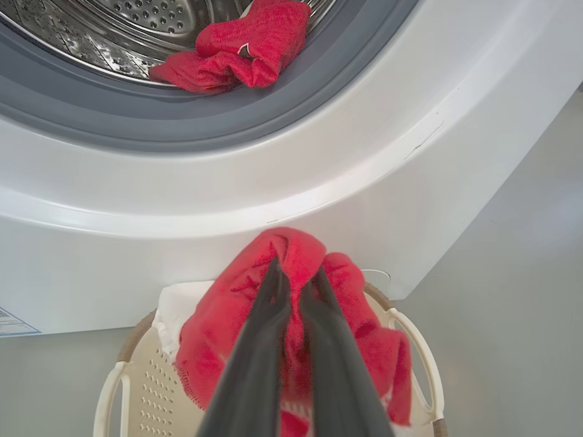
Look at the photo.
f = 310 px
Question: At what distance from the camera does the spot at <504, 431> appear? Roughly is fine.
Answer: 39 centimetres.

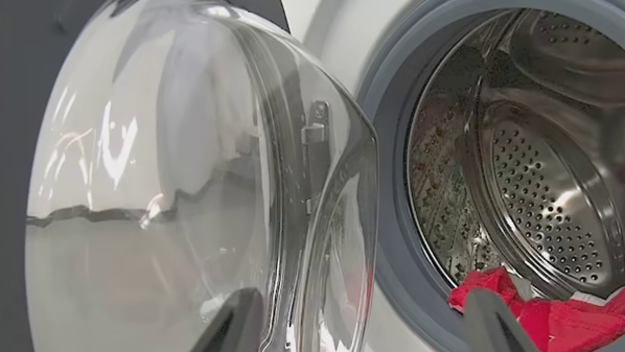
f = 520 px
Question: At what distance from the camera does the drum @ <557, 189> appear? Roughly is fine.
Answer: 71 centimetres.

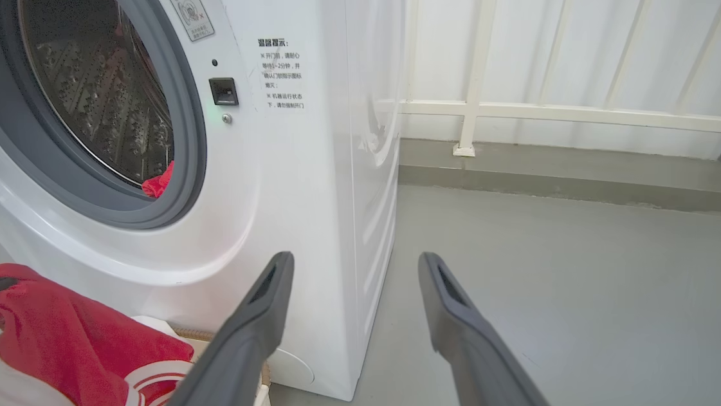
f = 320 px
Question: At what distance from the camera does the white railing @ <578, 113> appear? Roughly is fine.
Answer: 89 centimetres.

